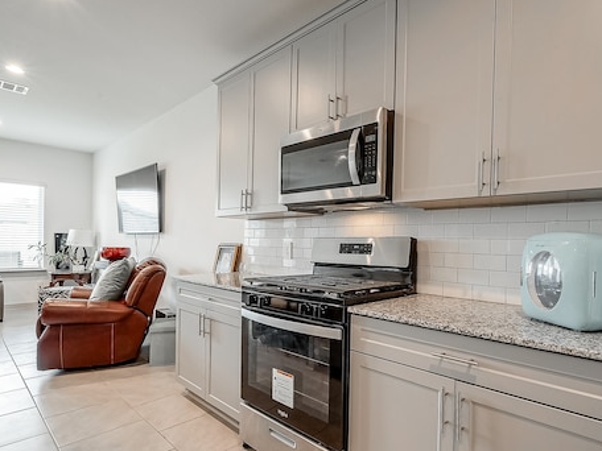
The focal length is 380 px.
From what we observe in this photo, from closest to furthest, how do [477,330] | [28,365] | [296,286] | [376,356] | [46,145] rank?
[477,330] → [376,356] → [296,286] → [28,365] → [46,145]

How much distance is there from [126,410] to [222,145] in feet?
6.69

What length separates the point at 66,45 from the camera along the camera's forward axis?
309cm

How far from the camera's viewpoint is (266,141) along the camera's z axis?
268 centimetres

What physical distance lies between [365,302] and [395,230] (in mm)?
635

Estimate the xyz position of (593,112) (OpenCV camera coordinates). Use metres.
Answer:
(1.02, -0.39, 1.27)

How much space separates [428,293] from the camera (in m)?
2.07

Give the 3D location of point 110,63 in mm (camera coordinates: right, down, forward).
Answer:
(-1647, -1408, 3393)

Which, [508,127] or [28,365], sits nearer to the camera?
[508,127]

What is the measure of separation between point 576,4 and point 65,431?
3.38 metres

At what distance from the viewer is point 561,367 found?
1104 mm

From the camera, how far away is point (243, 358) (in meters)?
2.27

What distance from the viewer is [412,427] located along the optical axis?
148 cm

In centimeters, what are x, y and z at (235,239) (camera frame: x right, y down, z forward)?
(-59, 13, 359)

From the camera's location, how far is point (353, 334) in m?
1.70

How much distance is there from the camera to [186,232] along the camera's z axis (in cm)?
432

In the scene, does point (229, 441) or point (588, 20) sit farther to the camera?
point (229, 441)

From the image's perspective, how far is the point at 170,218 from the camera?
182 inches

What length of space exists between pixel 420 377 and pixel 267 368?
930mm

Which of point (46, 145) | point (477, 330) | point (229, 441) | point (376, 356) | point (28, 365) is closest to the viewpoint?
point (477, 330)

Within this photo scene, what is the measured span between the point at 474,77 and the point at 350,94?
0.71m

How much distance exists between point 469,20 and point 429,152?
58cm
